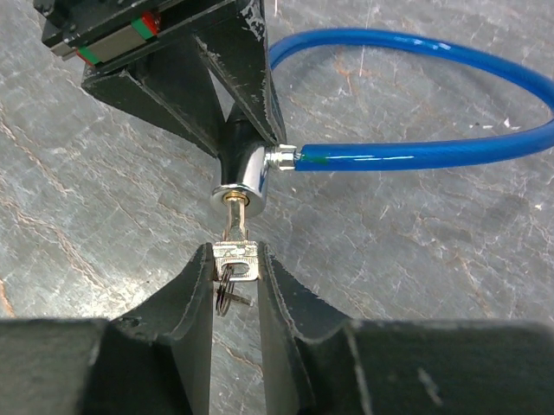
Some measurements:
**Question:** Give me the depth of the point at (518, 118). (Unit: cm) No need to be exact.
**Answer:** 30 centimeters

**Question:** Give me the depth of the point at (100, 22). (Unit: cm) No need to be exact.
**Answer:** 11 centimeters

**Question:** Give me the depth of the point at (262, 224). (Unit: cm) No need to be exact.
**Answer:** 24 centimeters

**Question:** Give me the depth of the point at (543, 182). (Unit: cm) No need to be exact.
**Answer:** 28 centimeters

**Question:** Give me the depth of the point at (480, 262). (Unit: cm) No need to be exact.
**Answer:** 25 centimeters

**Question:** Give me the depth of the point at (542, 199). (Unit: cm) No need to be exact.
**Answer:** 28 centimeters

